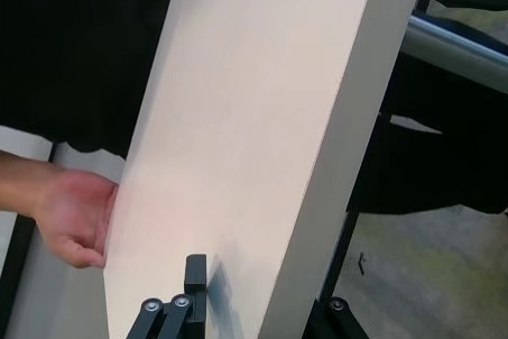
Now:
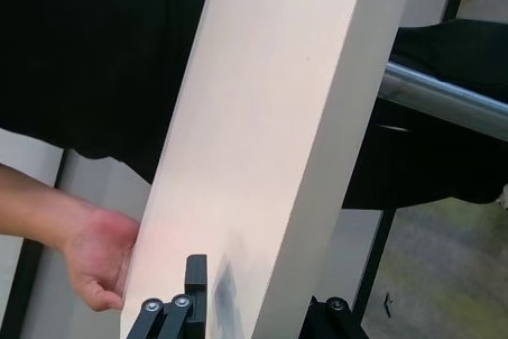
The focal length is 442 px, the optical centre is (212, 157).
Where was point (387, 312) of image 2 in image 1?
[361, 270]
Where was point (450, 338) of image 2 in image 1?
[416, 288]
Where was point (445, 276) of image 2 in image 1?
[414, 234]
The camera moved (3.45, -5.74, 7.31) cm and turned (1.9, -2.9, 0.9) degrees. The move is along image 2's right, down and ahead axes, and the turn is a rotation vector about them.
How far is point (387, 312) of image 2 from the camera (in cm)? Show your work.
In image 1: (361, 270)
Lens distortion: small
With the camera's turn undone = (361, 270) rotated by (-1.9, 2.9, -0.9) degrees = (390, 285)
Parallax in y = 285 - 312 = -27 px
Pixels from centre = 285 - 157 = 128 px
Depth = (focal length · move down - pixels from centre · move ahead) / parallax = (442 · (-5.74) - 128 · 7.31) / (-27) = (-2537.08 - 935.68) / (-27) = -3472.76 / (-27) = 128.6 cm
